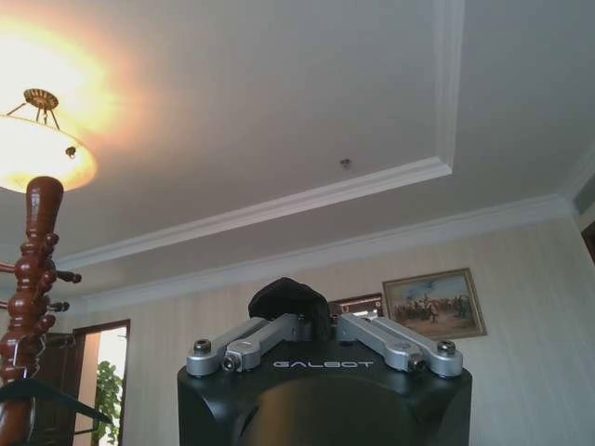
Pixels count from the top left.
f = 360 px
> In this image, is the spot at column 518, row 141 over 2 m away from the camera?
yep
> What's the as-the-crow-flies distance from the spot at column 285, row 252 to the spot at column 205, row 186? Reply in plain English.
Straight-line distance, the spot at column 285, row 252 to the spot at column 205, row 186: 1.42 m.
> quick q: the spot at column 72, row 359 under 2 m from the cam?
nope
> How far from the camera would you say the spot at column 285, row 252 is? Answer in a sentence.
Looking through the camera, the spot at column 285, row 252 is about 3.93 m away.
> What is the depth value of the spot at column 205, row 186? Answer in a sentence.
Relative to the camera, the spot at column 205, row 186 sits at a depth of 2.78 m.
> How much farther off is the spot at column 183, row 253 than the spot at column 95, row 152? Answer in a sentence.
The distance from the camera to the spot at column 183, row 253 exceeds that to the spot at column 95, row 152 by 1.41 m.
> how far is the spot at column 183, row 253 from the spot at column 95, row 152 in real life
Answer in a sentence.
The distance from the spot at column 95, row 152 to the spot at column 183, row 253 is 1.59 m.
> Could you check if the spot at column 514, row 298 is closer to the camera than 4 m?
yep
